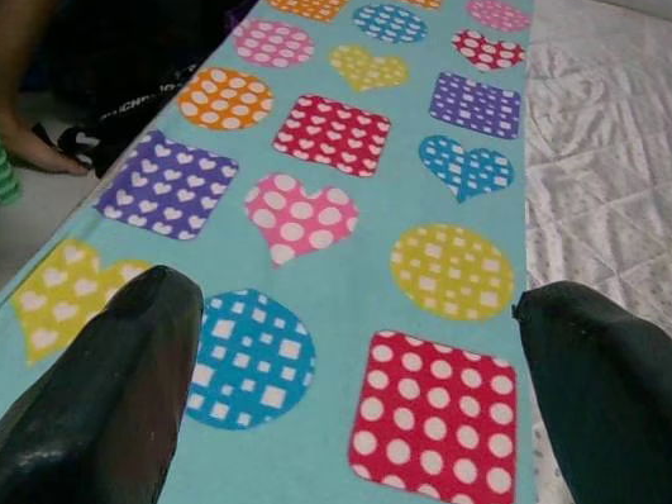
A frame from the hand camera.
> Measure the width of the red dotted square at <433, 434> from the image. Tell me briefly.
The red dotted square at <433, 434> has a width of 13.4 cm.
